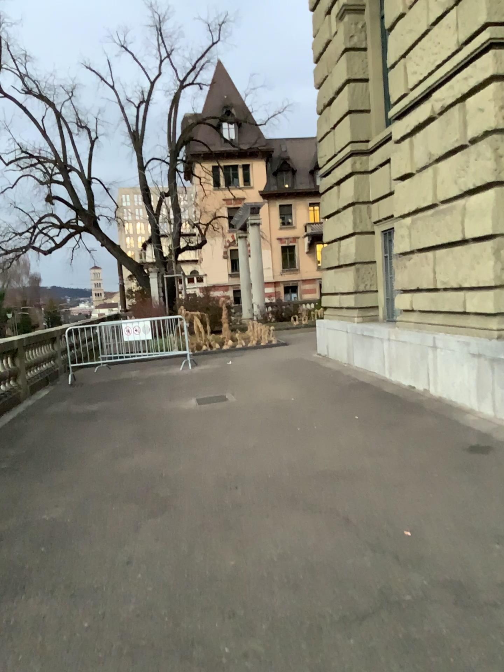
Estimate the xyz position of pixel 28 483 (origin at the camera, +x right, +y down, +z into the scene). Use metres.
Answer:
(-1.83, 1.28, 4.59)

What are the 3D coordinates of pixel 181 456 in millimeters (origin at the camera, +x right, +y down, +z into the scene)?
(-617, 1133, 4914)

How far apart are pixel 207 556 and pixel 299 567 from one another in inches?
21.1

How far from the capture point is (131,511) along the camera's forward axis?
381cm

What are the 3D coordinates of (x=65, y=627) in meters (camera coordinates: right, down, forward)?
(-0.85, 1.37, 2.56)

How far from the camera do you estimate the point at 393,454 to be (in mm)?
4477

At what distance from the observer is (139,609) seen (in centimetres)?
264

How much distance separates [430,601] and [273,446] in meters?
2.59

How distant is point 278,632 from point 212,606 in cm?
38

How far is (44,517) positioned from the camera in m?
3.86

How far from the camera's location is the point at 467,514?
328cm

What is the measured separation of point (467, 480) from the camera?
3.80 meters

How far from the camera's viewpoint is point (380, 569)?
275cm

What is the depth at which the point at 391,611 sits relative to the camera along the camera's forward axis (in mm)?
2406

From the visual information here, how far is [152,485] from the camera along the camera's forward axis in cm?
427
